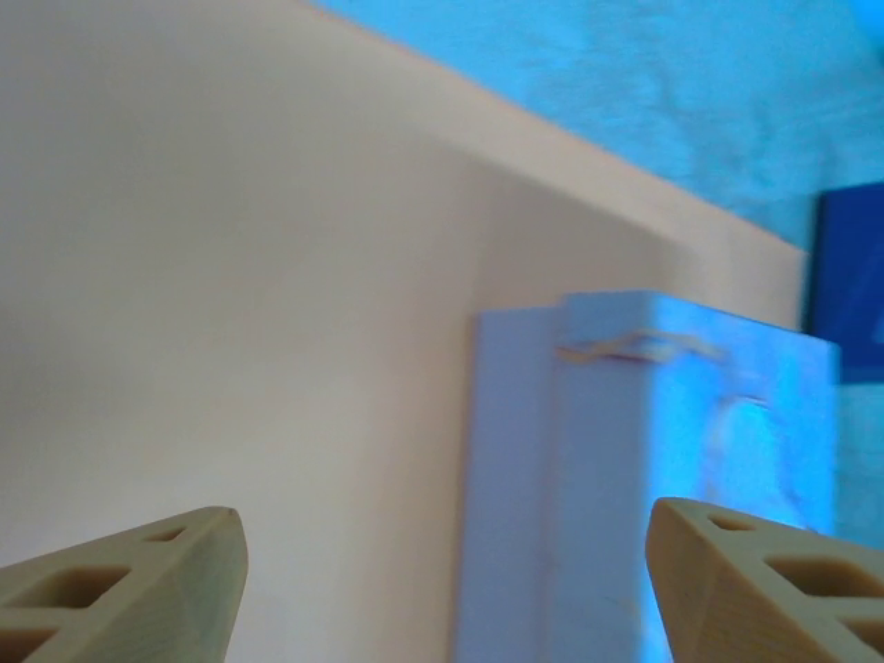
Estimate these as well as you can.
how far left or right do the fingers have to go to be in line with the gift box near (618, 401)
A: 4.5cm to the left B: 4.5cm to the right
B

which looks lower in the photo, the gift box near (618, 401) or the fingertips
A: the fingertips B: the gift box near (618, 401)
A

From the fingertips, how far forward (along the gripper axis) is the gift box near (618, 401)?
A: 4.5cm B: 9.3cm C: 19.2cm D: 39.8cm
A

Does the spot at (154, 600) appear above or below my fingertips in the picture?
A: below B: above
A

